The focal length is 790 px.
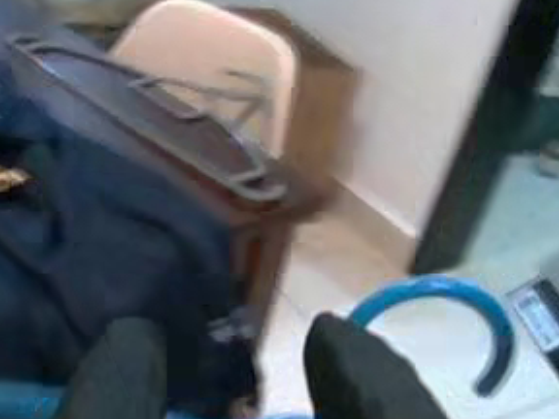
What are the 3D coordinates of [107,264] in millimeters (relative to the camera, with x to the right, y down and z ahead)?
(-101, 33, 460)

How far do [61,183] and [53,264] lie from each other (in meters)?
0.069

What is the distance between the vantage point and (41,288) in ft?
1.428

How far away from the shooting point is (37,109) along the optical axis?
550 mm

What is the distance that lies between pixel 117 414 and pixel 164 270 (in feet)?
1.333

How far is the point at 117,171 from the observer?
0.535 m

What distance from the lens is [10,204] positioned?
47.3 centimetres

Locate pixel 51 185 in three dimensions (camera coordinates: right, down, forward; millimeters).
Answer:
(-143, -15, 487)

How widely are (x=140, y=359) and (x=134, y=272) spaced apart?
0.384 meters

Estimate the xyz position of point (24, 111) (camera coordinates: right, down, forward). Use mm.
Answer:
(-177, -68, 538)

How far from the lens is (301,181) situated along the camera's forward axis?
657 mm

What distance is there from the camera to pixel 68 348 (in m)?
0.436

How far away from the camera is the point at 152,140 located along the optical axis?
2.120ft

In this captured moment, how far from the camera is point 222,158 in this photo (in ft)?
2.165

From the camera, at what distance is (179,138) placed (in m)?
0.672
